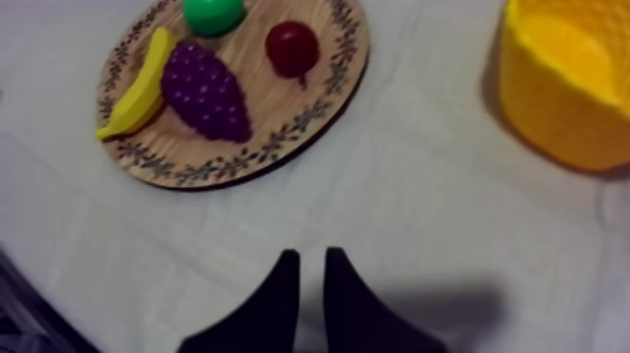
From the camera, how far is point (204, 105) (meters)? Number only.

0.278

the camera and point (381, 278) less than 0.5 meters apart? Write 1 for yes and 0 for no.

1

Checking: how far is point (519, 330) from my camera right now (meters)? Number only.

0.224

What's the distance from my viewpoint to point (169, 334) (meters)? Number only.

0.251

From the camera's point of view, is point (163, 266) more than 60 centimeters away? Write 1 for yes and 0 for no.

0

